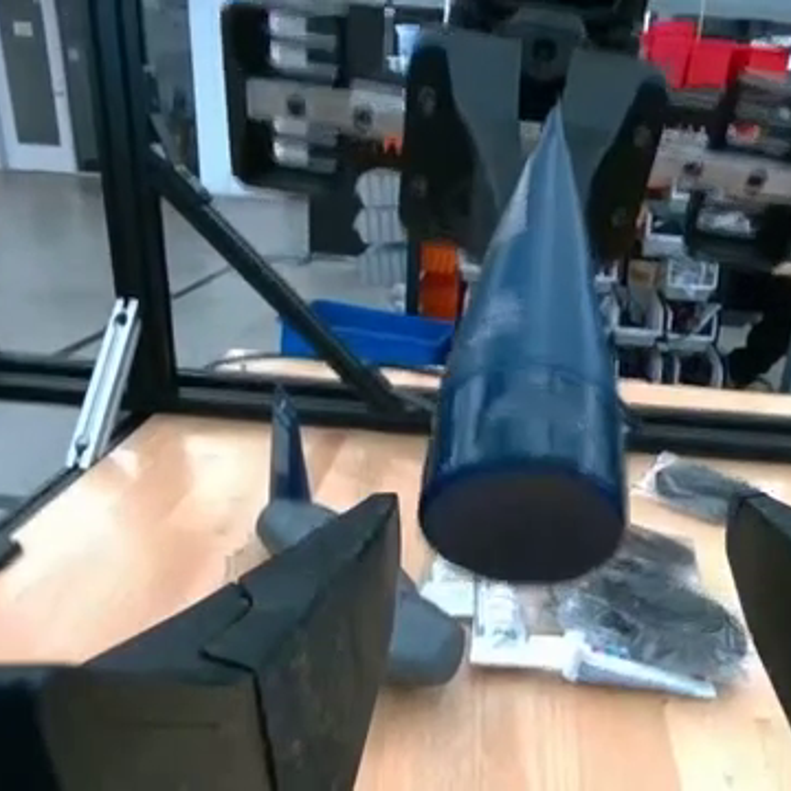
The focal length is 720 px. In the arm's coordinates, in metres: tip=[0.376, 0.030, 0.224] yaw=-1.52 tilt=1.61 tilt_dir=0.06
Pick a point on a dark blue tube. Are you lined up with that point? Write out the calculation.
Dark blue tube: at (521, 482)
Spot straight below the gripper: (563, 523)
Gap right in the image: about -0.008 m
Gap up in the image: about -0.017 m, after correcting for the viewing angle (in raw pixels, the point is above the landing spot)
Image right, in the arm's axes = (cos(yaw), sin(yaw)) = (cos(-1.52), sin(-1.52)) = (0.051, -0.999)
Image up, in the arm's axes = (-sin(yaw), cos(yaw)) = (0.999, 0.051)
Move = gap right * image right + gap up * image up = -0.008 * (0.051, -0.999) + (-0.017) * (0.999, 0.051) = (-0.017, 0.007) m
Target = tip + move = (0.376, 0.030) + (-0.017, 0.007) = (0.359, 0.037) m
Distance to move = sqrt((-0.017)^2 + 0.007^2) = 0.018 m
Lined up (within 0.02 m)? 0.018 < 0.02, so yes
